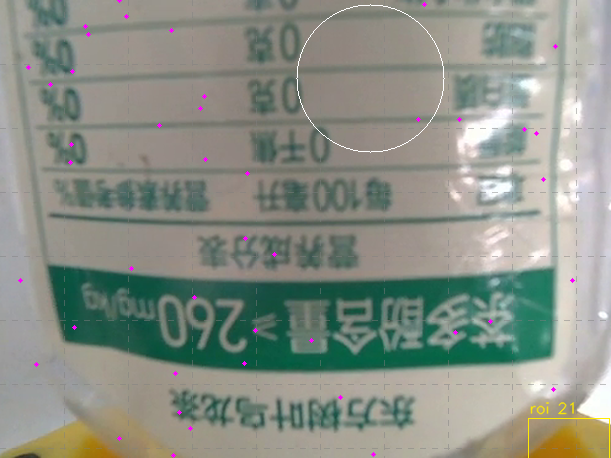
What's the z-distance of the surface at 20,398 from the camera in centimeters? 15.9
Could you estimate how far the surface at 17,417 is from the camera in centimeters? 15.8
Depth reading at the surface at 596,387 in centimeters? 17.1
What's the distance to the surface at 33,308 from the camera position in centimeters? 16.3
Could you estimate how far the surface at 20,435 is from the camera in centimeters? 15.8
